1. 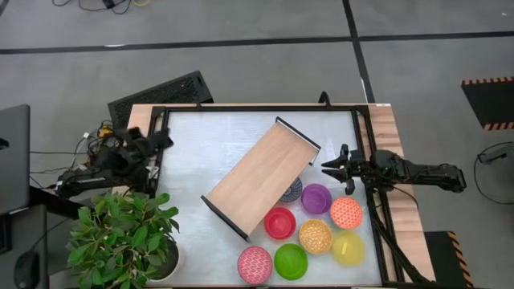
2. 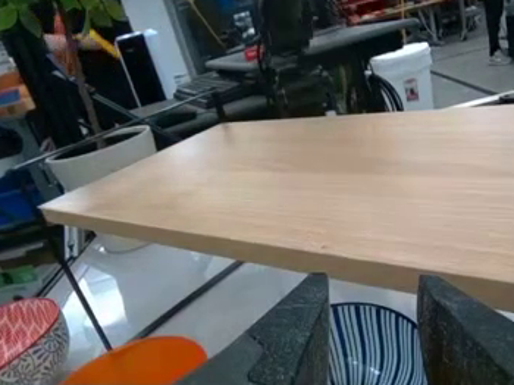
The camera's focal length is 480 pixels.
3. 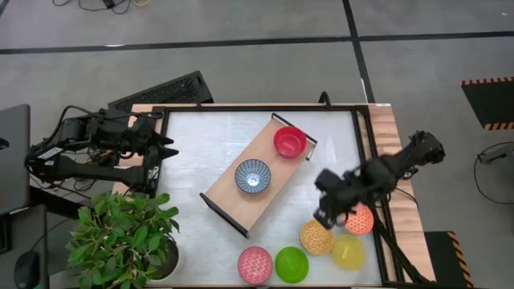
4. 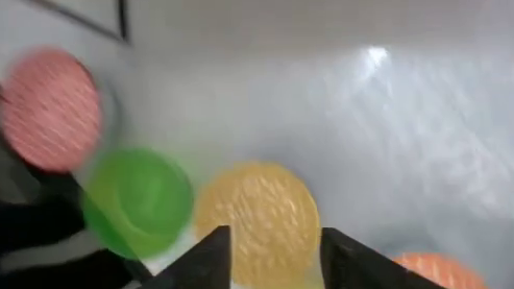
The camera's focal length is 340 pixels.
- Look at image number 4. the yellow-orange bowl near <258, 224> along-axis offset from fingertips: 186 millimeters
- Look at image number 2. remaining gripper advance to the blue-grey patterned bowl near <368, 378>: 163 millimeters
